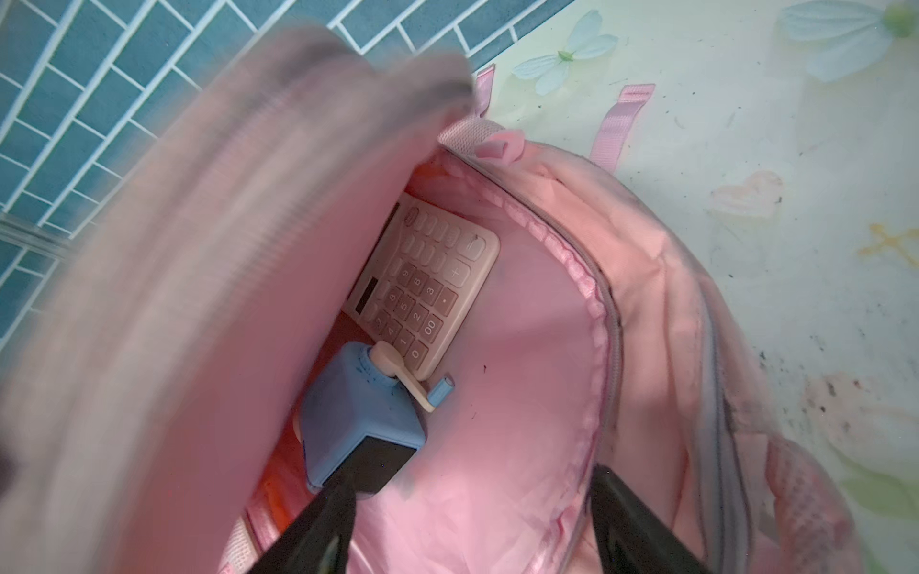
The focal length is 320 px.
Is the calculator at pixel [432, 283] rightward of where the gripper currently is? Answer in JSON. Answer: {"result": false}
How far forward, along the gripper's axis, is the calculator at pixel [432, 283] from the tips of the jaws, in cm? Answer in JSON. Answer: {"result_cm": 13.3}
